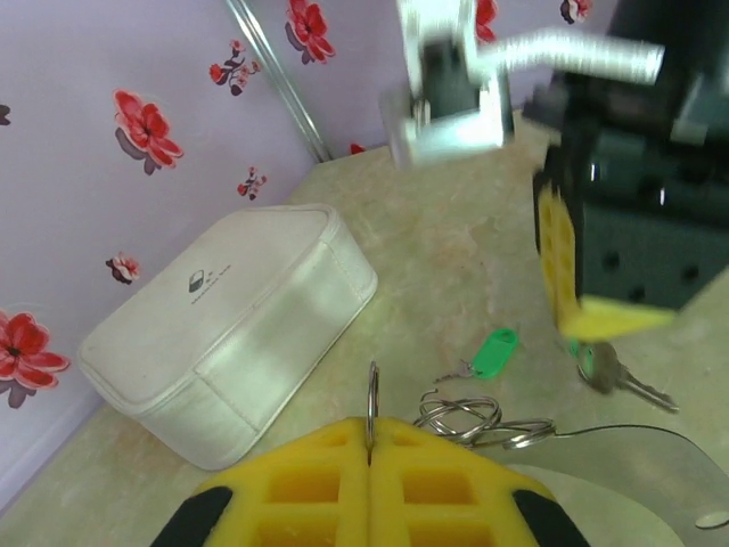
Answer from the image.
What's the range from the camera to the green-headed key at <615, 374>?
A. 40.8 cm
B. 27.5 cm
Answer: B.
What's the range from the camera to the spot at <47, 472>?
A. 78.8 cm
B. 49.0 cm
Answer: B.
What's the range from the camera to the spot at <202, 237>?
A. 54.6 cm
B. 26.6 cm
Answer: A.
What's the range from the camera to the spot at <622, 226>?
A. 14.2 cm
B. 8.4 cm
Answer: A.
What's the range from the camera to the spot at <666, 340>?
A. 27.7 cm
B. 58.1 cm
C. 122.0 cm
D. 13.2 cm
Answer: A.
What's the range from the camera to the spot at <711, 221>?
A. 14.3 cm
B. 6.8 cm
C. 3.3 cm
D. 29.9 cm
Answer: A.
